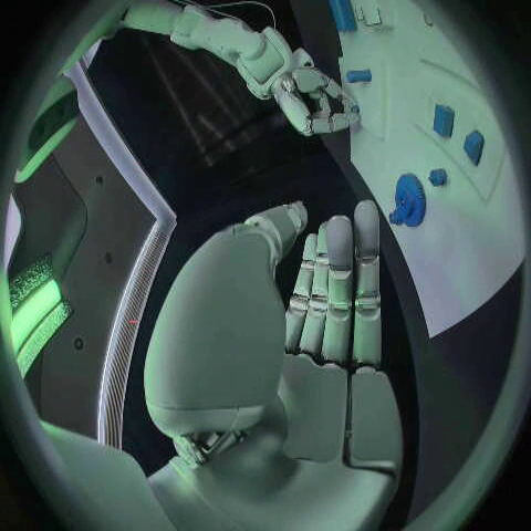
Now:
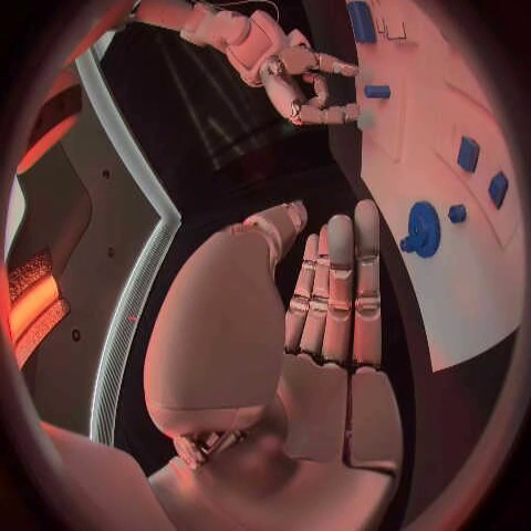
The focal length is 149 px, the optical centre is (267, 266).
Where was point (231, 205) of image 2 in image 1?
[225, 200]
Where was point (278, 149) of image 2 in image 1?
[269, 142]
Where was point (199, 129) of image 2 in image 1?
[190, 128]
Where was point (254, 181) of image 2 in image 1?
[247, 175]
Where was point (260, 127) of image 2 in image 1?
[251, 121]
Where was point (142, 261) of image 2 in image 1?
[139, 264]
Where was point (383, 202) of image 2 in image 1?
[372, 182]
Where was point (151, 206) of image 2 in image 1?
[145, 208]
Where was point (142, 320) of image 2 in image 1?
[143, 322]
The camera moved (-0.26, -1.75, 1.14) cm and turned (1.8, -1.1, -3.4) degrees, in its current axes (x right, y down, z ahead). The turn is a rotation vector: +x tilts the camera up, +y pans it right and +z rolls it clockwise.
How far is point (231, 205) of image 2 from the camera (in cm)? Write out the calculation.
Match in image 1: (225, 200)
Lens distortion: too large to triangulate
Depth ≈ 123.8 cm
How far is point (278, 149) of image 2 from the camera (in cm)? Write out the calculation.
Match in image 1: (269, 142)
Lens distortion: too large to triangulate
Depth ≈ 104.6 cm
